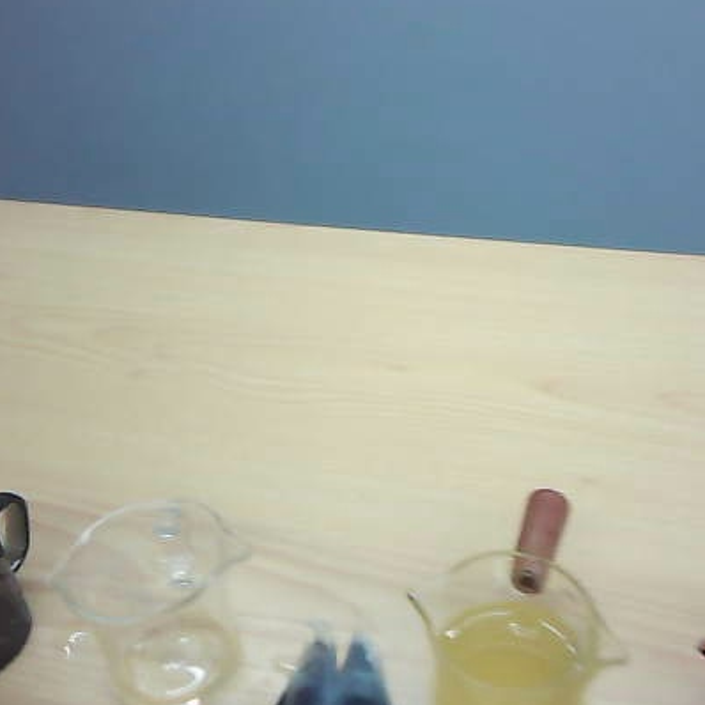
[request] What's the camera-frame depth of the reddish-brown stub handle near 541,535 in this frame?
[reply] 0.324 meters
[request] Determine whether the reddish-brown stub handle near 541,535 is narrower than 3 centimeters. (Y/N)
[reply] Y
